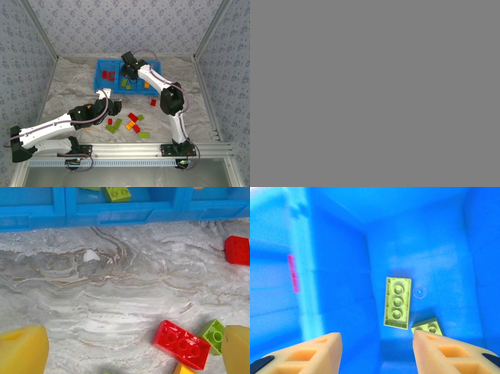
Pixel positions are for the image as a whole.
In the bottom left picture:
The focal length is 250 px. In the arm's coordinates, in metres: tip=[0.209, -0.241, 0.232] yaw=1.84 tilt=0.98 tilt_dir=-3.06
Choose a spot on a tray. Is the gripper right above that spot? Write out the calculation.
Tray: pixel (9, 218)
Going straight down, the gripper lands at: (83, 367)
Offset right in the picture: about -0.102 m
Offset up in the picture: about 0.148 m
Picture right, in the arm's axes = (cos(yaw), sin(yaw)) = (cos(1.84), sin(1.84)) = (-0.266, 0.964)
Picture up, in the arm's axes = (-sin(yaw), cos(yaw)) = (-0.964, -0.266)
Move = offset right * picture right + offset up * picture up = -0.102 * (-0.266, 0.964) + 0.148 * (-0.964, -0.266) = (-0.116, -0.138) m
Goal = tip + move = (0.209, -0.241) + (-0.116, -0.138) = (0.093, -0.379) m
Length of the move = sqrt((-0.116)^2 + (-0.138)^2) = 0.180 m
Lined up (within 0.02 m)? 0.180 >= 0.02, so no
